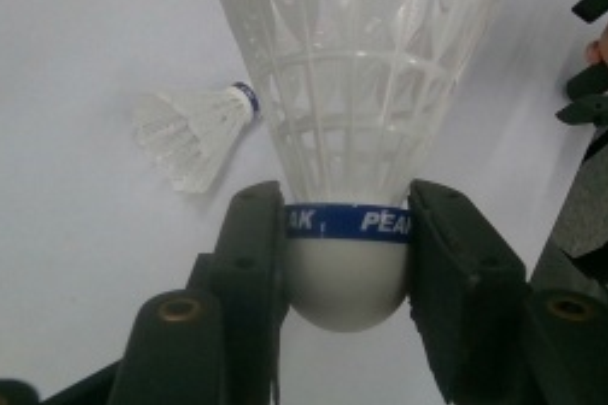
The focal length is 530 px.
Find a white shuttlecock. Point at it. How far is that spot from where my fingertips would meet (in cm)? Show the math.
Where the fingertips would meet: at (339, 227), depth ≈ 11.4 cm
White shuttlecock: at (189, 124), depth ≈ 31.2 cm
Ahead = object depth - fingertip depth = 31.2 - 11.4 = 19.8 cm
Right of the fingertips ≈ -7.3 cm
Down from the fingertips ≈ -4.9 cm
Distance = √(ahead² + right² + down²) = √(19.8² + (-7.3)² + (-4.9)²) = 21.7 cm
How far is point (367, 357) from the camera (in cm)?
32.7
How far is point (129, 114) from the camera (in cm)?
31.6
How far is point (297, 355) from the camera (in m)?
0.314
